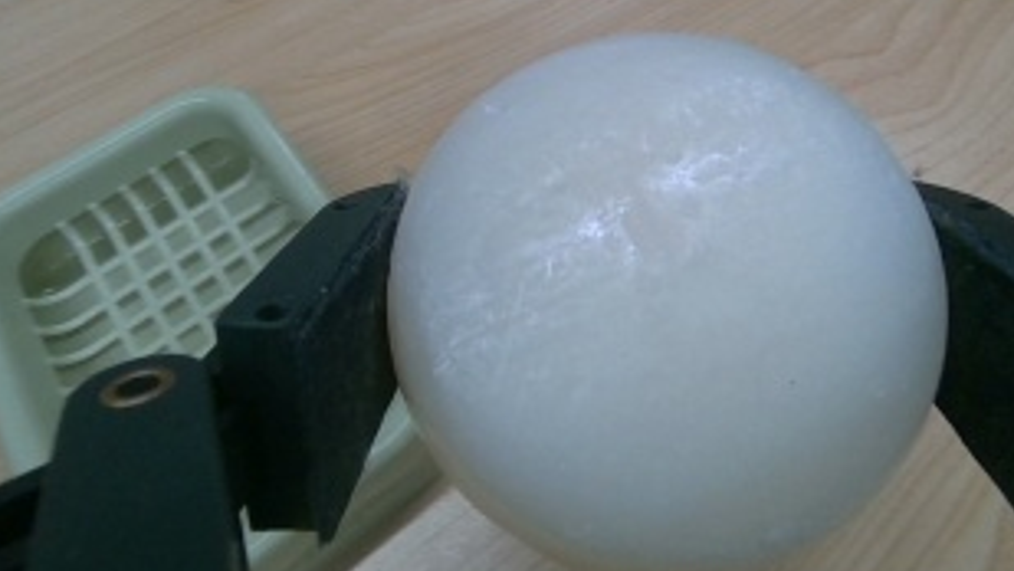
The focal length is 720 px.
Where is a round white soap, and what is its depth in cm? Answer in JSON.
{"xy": [667, 280], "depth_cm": 6.9}
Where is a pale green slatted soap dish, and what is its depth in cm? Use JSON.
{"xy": [106, 257], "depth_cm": 19.0}
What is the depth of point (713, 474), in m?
0.07
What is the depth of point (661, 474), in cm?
6.5
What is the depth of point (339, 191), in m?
0.22
